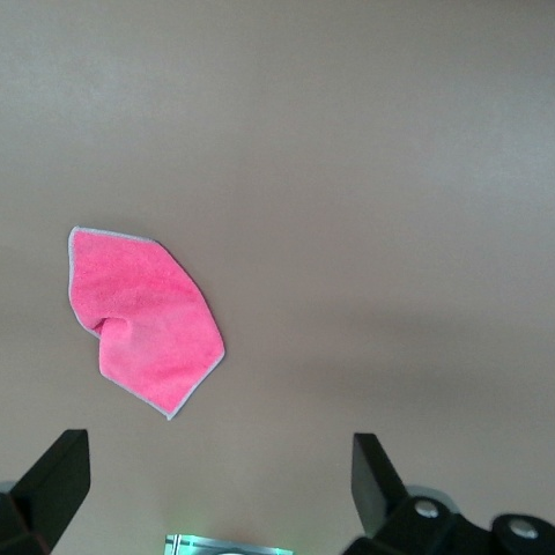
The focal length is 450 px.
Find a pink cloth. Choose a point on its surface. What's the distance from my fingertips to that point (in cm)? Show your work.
Where the fingertips would meet: at (225, 442), depth ≈ 16.4 cm
Pink cloth: at (134, 300), depth ≈ 57.3 cm
Forward = object depth − fingertip depth = 57.3 − 16.4 = 40.9 cm
Right of the fingertips ≈ -14.3 cm
Down from the fingertips ≈ -3.3 cm
Total distance = √(forward² + right² + down²) = √(40.9² + (-14.3)² + (-3.3)²) = 43.5 cm
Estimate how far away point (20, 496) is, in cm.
11.3
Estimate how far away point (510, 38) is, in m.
0.508
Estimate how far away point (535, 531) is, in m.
0.093
